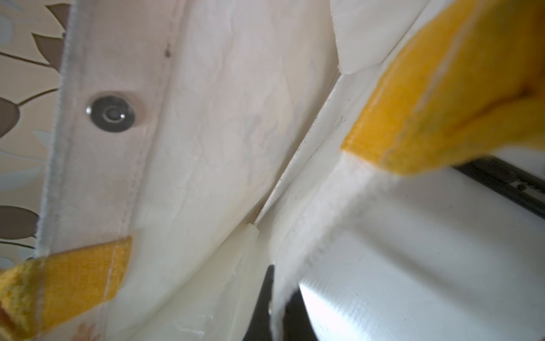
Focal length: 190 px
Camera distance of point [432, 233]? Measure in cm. 20.4
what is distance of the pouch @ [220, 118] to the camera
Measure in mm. 84
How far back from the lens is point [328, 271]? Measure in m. 0.245
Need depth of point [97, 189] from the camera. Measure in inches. 2.4
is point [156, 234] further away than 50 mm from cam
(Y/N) Y
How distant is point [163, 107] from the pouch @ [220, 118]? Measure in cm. 2.5
